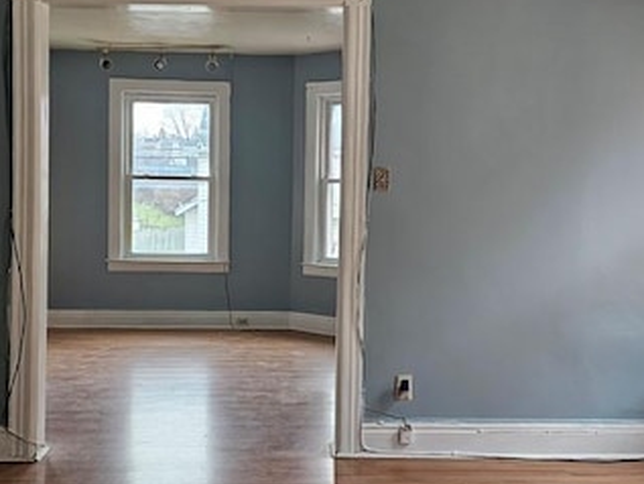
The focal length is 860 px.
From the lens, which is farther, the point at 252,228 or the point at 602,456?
the point at 252,228

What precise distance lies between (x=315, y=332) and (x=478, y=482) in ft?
13.8

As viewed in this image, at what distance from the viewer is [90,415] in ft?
15.8

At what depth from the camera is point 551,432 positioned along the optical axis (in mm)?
4149

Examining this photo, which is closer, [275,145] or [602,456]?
[602,456]

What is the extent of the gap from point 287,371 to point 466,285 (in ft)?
7.64

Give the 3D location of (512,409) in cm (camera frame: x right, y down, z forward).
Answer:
(91, 80, 416)

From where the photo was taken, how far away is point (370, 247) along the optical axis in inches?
160

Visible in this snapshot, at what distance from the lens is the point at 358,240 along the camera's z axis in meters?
4.06

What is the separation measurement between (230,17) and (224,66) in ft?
6.12

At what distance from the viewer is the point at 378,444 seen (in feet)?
13.4

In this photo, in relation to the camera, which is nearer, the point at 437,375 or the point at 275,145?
the point at 437,375

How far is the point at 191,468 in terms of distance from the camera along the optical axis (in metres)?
3.90

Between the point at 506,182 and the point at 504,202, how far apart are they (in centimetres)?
10

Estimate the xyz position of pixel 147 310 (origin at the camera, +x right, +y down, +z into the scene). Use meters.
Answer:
(-1.65, 0.64, 8.09)

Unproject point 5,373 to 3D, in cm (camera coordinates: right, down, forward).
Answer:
(-147, 61, 397)

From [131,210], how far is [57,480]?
462cm

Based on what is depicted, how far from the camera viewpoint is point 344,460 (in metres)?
4.05

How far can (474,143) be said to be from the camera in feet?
13.4

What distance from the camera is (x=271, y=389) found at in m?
5.53

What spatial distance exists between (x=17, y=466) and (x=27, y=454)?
9cm
